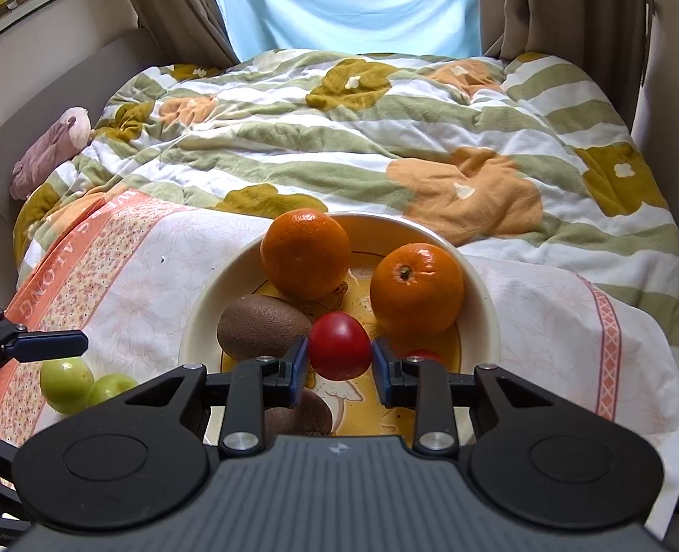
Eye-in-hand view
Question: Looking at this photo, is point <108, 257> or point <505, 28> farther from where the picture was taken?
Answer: Between point <108, 257> and point <505, 28>, the one lying at greater depth is point <505, 28>.

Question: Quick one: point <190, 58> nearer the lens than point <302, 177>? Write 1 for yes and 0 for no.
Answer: 0

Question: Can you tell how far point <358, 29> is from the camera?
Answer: In this image, the depth of point <358, 29> is roughly 110.4 centimetres.

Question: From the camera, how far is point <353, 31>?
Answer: Looking through the camera, point <353, 31> is about 112.2 centimetres away.

